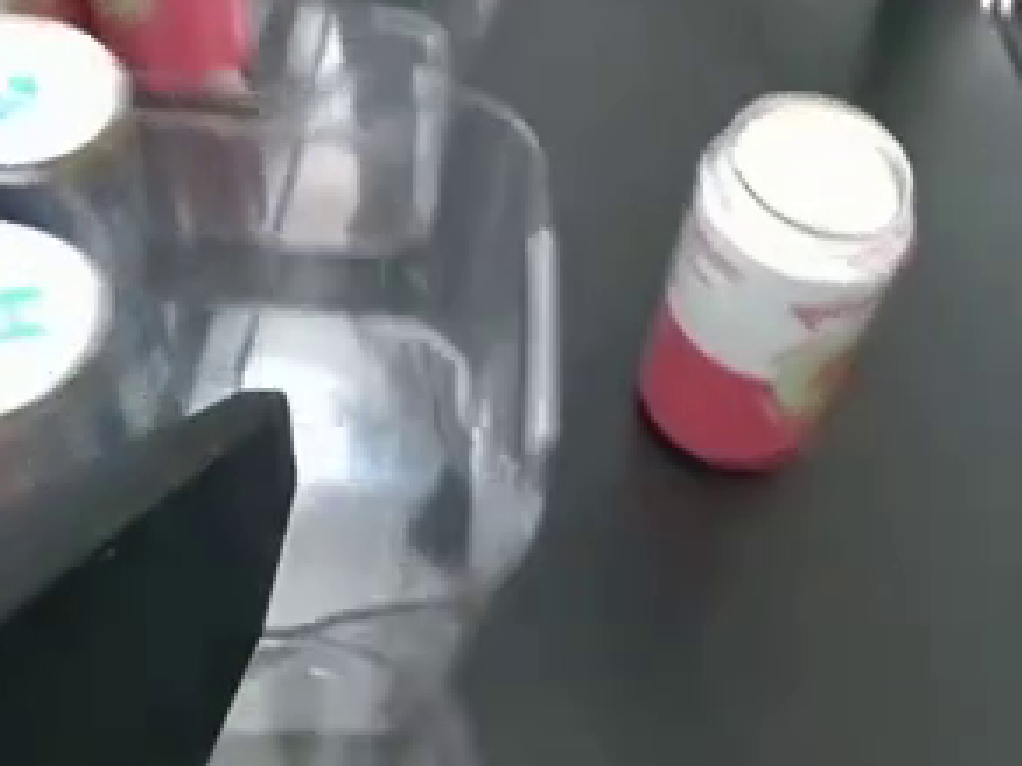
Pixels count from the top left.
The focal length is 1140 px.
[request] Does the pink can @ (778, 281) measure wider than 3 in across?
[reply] no
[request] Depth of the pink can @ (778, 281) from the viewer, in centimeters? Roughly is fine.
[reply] approximately 32 cm
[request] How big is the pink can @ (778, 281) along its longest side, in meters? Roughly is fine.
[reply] approximately 0.13 m
